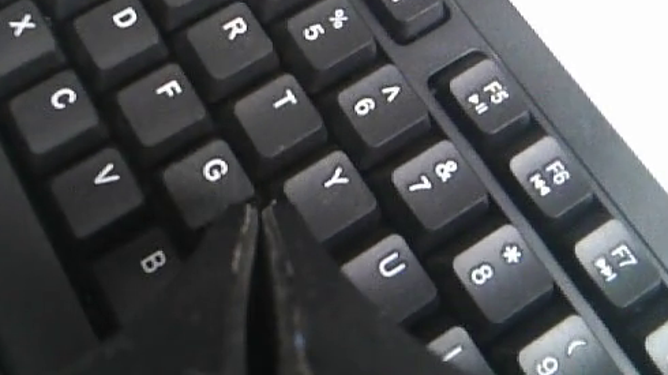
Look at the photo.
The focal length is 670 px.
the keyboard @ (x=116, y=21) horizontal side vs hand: Left.
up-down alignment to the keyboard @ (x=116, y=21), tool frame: 4.0 centimeters up.
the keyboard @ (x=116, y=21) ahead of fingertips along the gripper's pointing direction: 3.6 centimeters.
